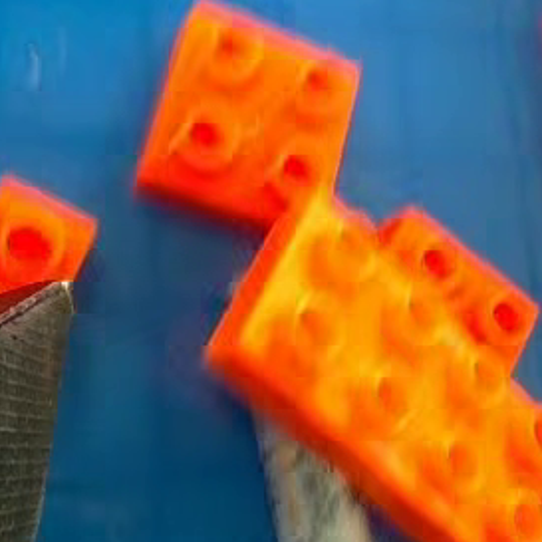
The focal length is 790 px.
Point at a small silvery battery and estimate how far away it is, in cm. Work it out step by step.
Location: (306, 513)
Opposite edges: (272, 509), (352, 494)
Span in pixels = sqrt((352 - 272)^2 + (509 - 494)^2) = 81 px
Physical span ≈ 1.3 cm
Distance from the camera = focal length * physical span / span in pixels = 790 * 1.3 / 81 = 12.7 cm
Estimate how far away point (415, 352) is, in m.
0.122
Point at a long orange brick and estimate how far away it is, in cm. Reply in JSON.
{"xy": [451, 441], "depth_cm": 12.2}
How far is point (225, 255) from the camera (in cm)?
14.0
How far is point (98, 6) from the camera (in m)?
0.143
